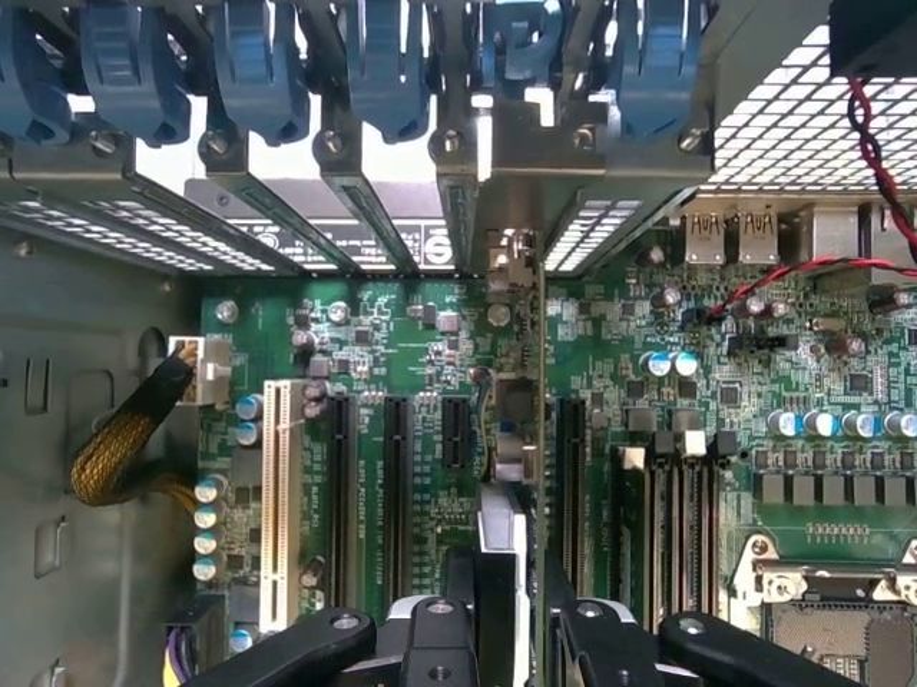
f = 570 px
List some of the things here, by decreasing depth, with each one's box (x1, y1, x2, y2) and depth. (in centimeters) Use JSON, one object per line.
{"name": "green motherboard", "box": [199, 265, 917, 684], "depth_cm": 20.2}
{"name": "black yellow braided cable", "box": [70, 345, 196, 512], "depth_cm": 14.1}
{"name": "red black twisted wire", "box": [706, 79, 917, 319], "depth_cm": 8.9}
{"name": "blue plastic latch", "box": [481, 0, 565, 90], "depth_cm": 8.7}
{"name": "blue plastic latch", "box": [80, 3, 191, 146], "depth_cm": 8.5}
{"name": "blue plastic latch", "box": [347, 0, 430, 143], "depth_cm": 8.5}
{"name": "blue plastic latch", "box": [213, 0, 309, 146], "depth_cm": 8.4}
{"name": "blue plastic latch", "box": [608, 0, 702, 137], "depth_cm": 8.2}

